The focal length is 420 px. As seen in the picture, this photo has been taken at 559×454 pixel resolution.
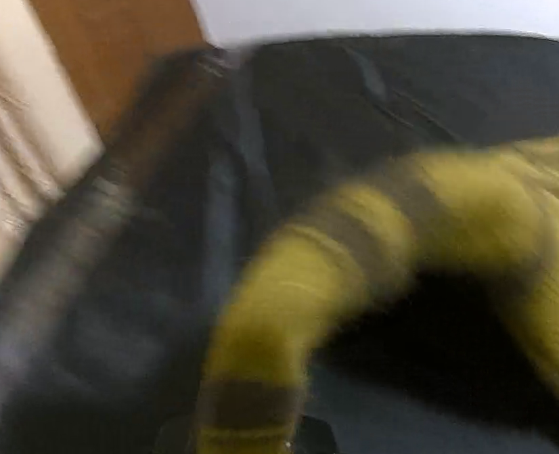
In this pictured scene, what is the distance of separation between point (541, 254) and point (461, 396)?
0.064 meters

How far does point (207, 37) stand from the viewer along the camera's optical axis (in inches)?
69.67

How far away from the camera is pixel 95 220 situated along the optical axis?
0.930ft

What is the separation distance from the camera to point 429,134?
0.889 feet

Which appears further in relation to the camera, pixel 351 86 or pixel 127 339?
pixel 351 86

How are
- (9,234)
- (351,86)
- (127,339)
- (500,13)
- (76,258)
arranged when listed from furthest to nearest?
(500,13) > (9,234) > (351,86) > (76,258) > (127,339)

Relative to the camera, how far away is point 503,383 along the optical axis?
0.143 meters

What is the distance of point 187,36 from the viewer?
1589mm

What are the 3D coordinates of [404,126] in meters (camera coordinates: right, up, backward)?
(0.089, 0.073, -0.283)

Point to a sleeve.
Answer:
[252, 373]

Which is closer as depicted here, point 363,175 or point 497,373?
point 497,373

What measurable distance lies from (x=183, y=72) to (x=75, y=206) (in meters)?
0.231

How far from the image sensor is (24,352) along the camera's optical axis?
20.9 cm

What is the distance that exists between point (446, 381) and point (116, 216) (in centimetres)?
23.4

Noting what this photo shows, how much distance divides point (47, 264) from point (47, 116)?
2.068 feet

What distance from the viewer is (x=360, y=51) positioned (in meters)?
0.393

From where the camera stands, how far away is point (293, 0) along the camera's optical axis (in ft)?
5.203

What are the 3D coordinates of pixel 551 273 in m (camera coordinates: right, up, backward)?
(0.093, -0.013, -0.120)
